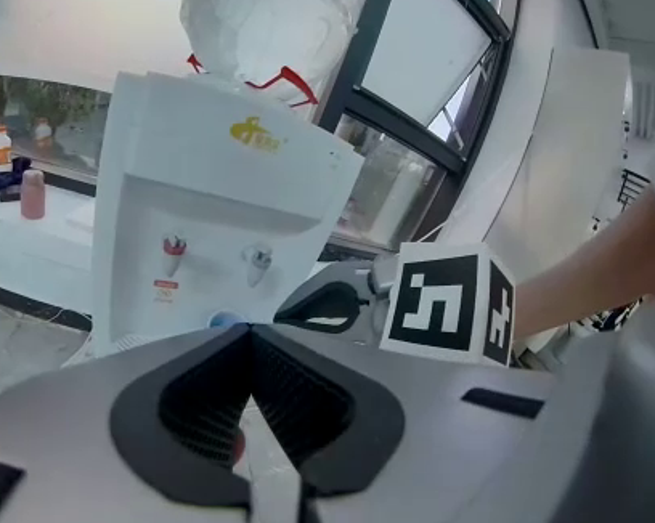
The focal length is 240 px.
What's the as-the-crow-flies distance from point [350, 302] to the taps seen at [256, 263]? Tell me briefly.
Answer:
Close to 128 mm.
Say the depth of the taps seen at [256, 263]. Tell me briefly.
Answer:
Its depth is about 289 mm.
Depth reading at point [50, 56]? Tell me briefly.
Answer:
Close to 261 mm.
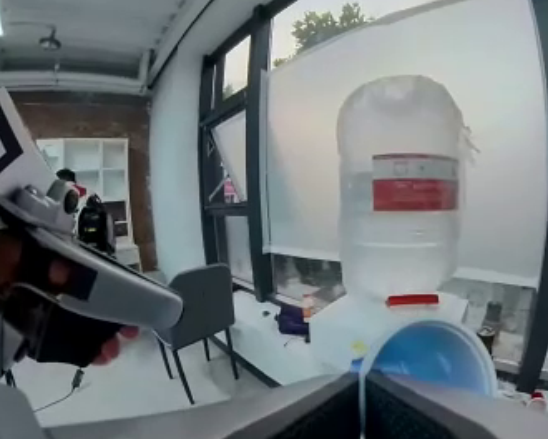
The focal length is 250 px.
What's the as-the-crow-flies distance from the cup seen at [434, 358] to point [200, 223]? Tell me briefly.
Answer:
Close to 2597 mm.
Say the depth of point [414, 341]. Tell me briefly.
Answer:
Its depth is about 99 mm.
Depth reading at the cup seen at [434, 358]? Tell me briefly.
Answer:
Close to 96 mm.
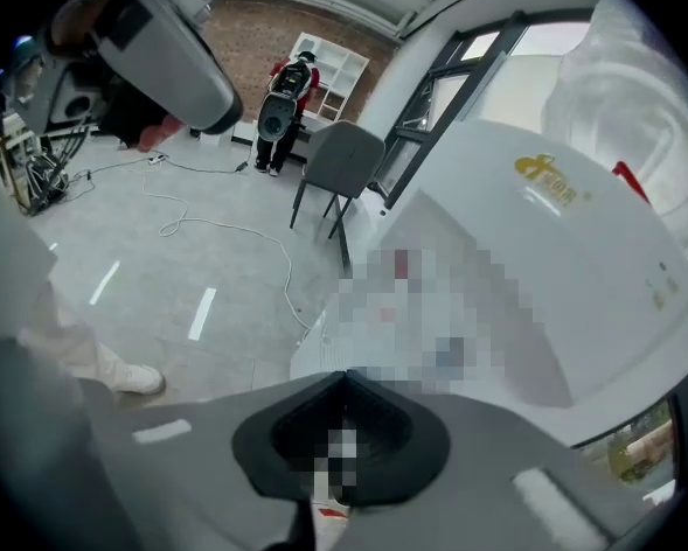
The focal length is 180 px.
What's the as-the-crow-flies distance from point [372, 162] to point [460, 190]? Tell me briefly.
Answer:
Close to 968 mm.
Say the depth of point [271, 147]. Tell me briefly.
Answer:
Its depth is about 1671 mm.
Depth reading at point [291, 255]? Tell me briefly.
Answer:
Close to 1114 mm.
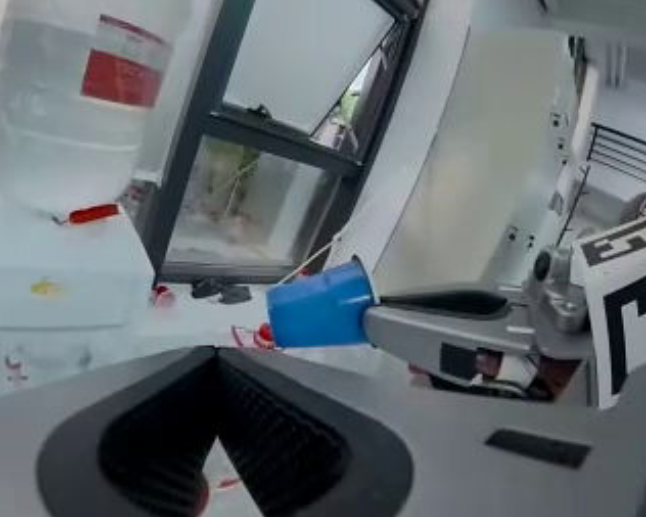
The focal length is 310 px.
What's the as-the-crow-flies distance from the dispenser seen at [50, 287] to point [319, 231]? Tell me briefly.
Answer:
Close to 1443 mm.
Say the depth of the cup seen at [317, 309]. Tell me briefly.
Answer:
Its depth is about 225 mm.
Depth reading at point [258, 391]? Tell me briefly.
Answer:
Close to 89 mm.
